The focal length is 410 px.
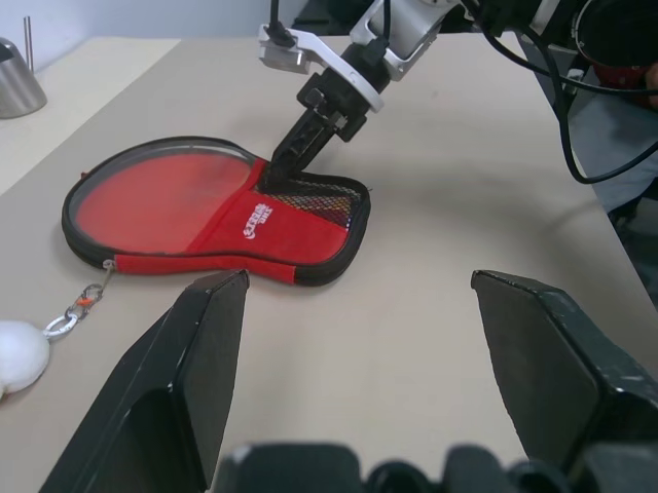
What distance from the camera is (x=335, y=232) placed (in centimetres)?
31.5

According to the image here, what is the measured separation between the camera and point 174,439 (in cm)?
6.1

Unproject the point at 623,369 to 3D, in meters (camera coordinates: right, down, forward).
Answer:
(0.044, 0.018, 0.060)

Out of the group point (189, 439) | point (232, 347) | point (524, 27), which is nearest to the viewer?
point (189, 439)

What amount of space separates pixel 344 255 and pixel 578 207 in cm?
20.9

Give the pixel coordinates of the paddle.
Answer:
(165, 200)

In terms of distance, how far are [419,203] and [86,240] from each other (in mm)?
276

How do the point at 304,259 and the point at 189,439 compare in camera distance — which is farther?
the point at 304,259

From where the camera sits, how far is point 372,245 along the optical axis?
1.061 ft

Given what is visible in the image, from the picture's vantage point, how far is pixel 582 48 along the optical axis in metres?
0.27

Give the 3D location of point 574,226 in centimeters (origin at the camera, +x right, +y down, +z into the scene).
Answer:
(19.9, -1.9, 32.7)

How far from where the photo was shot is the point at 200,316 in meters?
0.07

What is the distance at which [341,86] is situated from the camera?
1.000 feet

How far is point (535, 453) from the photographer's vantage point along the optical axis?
7.2 cm

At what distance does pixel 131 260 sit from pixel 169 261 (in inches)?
1.11

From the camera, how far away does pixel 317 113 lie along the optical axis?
0.32 metres

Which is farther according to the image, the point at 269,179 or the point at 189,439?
the point at 269,179
